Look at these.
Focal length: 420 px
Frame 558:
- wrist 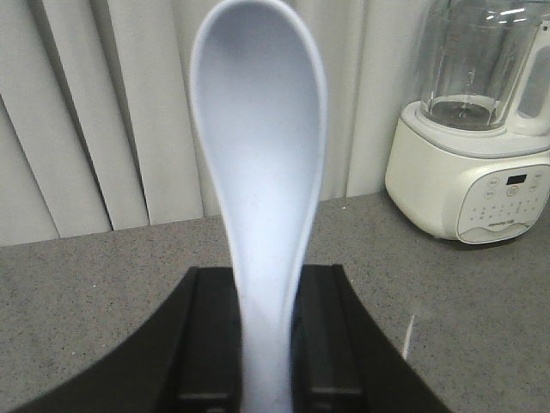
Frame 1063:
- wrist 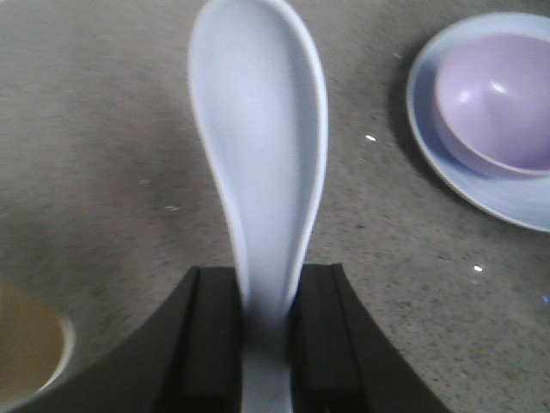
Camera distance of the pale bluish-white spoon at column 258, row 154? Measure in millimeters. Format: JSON {"answer_mm": 113}
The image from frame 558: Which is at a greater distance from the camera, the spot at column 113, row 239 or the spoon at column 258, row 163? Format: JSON {"answer": "spot at column 113, row 239"}
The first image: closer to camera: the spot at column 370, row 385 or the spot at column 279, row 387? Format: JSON {"answer": "spot at column 370, row 385"}
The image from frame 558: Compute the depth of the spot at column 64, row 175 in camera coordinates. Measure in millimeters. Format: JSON {"answer_mm": 631}
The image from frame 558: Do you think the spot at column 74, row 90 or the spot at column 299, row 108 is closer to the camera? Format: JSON {"answer": "spot at column 299, row 108"}
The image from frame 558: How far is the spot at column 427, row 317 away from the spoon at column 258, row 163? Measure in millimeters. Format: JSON {"answer_mm": 532}
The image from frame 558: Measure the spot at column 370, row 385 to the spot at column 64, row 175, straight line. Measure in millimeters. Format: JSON {"answer_mm": 645}
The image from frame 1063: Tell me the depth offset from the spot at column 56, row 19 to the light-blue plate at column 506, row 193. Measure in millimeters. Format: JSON {"answer_mm": -107}
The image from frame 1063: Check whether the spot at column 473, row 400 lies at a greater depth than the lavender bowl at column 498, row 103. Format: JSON {"answer": false}
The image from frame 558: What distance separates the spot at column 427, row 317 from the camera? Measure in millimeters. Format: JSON {"answer_mm": 562}
